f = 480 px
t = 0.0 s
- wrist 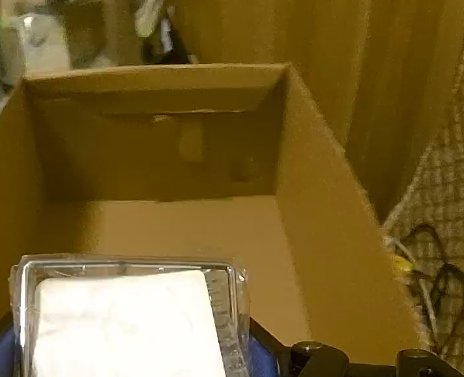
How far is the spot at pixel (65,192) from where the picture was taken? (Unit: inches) 16.2
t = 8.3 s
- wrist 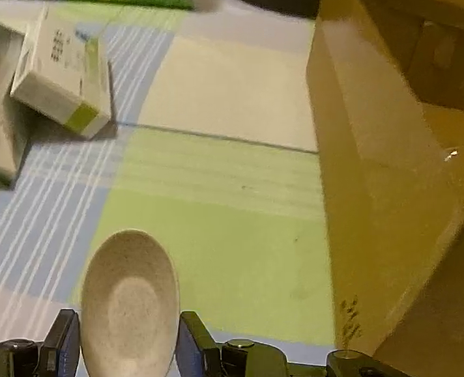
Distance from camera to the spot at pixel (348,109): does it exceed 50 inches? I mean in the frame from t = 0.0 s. No.
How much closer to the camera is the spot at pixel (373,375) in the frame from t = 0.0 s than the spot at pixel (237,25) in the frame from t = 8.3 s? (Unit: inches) 17.7
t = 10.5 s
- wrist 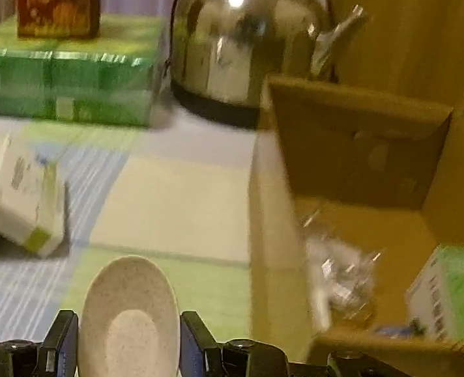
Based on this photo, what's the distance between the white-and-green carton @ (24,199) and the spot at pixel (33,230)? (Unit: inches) 1.2
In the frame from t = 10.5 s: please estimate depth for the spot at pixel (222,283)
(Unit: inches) 15.5
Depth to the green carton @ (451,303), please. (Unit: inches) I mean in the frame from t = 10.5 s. 10.5
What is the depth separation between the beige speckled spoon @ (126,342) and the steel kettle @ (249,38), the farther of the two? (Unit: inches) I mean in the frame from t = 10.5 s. 19.4
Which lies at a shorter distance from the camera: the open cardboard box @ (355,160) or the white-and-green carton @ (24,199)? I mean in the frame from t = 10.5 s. white-and-green carton
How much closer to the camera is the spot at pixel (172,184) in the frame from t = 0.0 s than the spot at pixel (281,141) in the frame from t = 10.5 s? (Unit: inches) 3.0
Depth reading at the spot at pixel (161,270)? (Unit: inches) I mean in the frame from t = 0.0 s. 5.1
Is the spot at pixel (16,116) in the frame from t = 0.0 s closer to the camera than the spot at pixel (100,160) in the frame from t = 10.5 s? Yes.
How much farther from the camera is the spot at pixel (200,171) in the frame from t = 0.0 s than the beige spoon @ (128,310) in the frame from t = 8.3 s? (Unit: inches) 10.6
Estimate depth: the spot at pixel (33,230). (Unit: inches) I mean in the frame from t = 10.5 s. 14.4
